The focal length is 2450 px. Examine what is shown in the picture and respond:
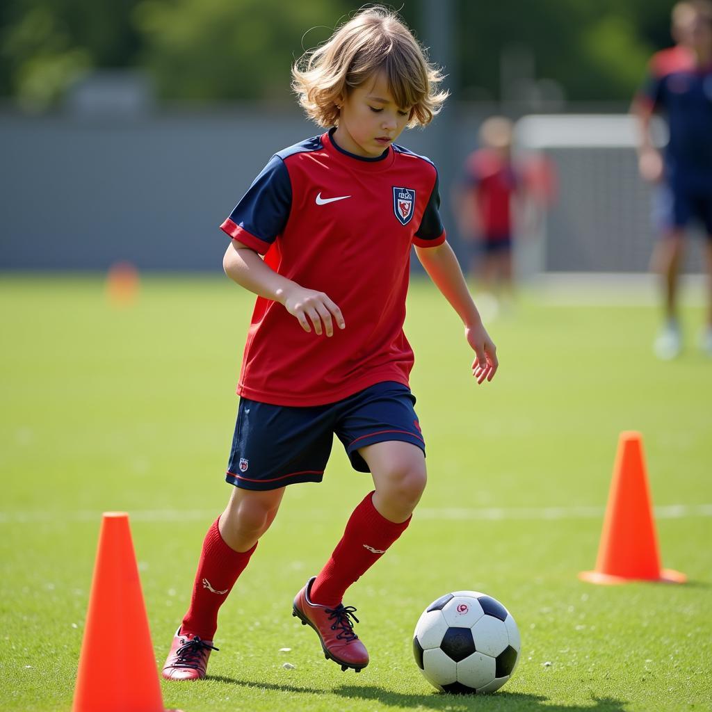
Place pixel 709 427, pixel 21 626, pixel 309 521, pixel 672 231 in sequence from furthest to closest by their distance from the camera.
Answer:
pixel 672 231, pixel 709 427, pixel 309 521, pixel 21 626

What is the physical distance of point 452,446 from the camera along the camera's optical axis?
15859 mm

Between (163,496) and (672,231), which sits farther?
(672,231)

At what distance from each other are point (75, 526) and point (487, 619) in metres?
4.62

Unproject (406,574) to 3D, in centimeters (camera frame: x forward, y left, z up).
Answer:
(1004, -21, -90)

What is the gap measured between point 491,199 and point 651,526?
28068 mm

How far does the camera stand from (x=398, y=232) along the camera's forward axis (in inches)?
302

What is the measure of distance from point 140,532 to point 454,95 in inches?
2125

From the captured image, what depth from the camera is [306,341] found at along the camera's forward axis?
7488 mm

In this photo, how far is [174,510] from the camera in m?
12.3

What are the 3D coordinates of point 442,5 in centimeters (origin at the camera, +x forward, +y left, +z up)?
(5084, -180, 728)

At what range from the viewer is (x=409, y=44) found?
7.61m

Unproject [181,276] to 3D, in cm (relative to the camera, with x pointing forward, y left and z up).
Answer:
(5766, 412, 187)

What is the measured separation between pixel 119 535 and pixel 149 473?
7.39 metres

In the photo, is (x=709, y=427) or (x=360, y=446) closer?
(x=360, y=446)

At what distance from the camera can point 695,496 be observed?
12.7 metres

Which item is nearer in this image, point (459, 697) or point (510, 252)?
point (459, 697)

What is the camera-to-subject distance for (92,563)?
10375mm

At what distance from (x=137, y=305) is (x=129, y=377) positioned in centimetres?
1642

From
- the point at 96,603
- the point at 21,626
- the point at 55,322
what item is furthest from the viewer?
the point at 55,322

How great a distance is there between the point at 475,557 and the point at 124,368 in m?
13.5

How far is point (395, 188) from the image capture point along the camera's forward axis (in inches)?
303

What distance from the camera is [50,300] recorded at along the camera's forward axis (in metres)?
39.9
